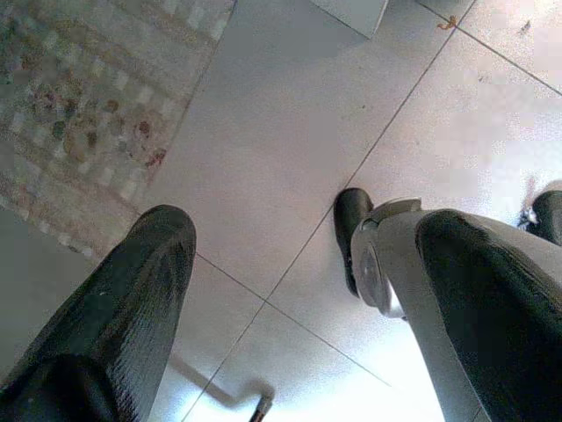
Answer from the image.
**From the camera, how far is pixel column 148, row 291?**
0.068 m

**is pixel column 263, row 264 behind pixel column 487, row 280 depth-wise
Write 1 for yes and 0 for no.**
1

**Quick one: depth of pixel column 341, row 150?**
0.612 m

